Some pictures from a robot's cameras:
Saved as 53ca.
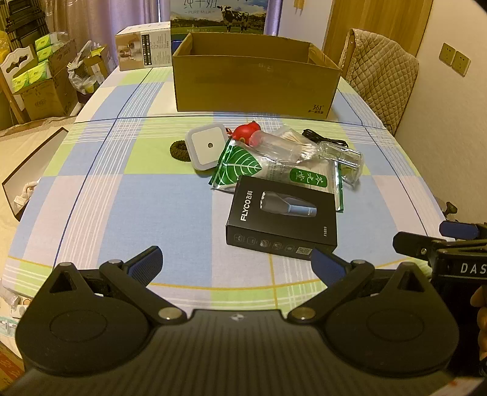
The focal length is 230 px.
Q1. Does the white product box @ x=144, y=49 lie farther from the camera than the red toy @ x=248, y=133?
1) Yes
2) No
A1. 1) Yes

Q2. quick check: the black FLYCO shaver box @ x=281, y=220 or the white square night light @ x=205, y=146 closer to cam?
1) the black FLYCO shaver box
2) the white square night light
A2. 1) the black FLYCO shaver box

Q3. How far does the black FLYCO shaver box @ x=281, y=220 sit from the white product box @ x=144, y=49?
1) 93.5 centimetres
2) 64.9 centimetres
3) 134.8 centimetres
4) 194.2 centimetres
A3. 2) 64.9 centimetres

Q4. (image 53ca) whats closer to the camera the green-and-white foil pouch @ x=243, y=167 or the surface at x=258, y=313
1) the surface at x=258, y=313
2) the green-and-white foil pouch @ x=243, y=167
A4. 1) the surface at x=258, y=313

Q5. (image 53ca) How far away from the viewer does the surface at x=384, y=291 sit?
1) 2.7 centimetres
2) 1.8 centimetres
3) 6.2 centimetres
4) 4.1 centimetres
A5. 3) 6.2 centimetres

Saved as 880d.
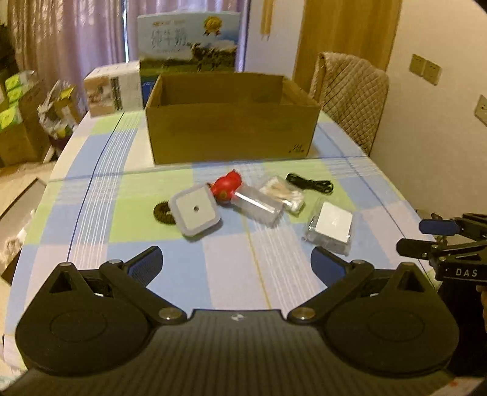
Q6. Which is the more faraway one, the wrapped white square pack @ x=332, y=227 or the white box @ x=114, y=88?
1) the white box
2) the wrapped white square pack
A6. 1) the white box

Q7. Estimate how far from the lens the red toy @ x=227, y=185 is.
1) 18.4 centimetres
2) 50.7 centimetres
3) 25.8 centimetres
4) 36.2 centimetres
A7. 4) 36.2 centimetres

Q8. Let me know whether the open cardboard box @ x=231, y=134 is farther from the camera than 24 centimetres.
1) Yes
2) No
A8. 1) Yes

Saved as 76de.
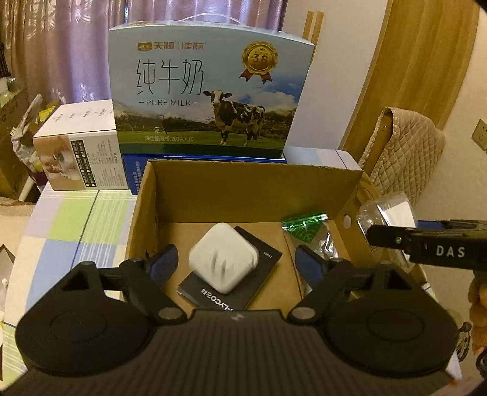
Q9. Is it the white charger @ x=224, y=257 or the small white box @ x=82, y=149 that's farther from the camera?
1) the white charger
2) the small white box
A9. 2) the small white box

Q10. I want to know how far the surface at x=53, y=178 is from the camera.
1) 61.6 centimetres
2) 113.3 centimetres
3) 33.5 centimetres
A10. 3) 33.5 centimetres

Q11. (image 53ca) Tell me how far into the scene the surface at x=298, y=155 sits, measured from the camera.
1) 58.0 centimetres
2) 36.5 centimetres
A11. 2) 36.5 centimetres

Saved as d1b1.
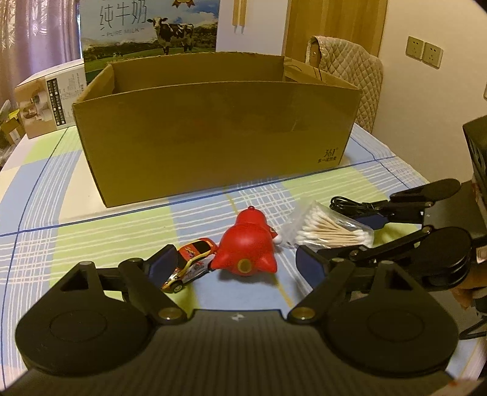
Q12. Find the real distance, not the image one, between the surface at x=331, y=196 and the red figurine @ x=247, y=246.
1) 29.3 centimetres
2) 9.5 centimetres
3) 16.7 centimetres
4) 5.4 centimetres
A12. 3) 16.7 centimetres

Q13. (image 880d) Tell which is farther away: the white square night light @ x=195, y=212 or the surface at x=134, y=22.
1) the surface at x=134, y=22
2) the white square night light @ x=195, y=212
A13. 1) the surface at x=134, y=22

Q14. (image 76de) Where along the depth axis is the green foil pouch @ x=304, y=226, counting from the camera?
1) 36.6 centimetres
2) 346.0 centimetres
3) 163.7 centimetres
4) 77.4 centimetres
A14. 1) 36.6 centimetres

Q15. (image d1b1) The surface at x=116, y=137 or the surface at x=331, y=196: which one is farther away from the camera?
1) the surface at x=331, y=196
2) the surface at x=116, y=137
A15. 1) the surface at x=331, y=196

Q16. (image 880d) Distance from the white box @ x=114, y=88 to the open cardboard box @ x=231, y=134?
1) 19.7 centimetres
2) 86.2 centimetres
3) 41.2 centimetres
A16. 3) 41.2 centimetres

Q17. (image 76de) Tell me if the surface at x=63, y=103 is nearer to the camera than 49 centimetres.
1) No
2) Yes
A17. 1) No

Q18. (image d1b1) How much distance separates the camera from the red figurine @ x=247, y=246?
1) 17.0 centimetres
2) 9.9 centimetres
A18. 1) 17.0 centimetres

